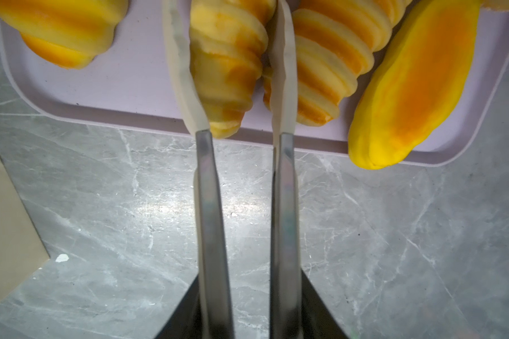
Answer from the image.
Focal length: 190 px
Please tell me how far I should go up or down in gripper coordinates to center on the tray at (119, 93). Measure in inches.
Shift 2.6 inches up.

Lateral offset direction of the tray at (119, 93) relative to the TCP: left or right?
For the tray at (119, 93), it's left.

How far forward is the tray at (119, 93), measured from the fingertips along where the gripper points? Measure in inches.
Something like 3.8 inches.

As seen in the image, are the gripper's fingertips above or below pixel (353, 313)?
The gripper's fingertips appear above pixel (353, 313) in the image.

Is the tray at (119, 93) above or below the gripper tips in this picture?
The tray at (119, 93) appears above the gripper tips in the picture.

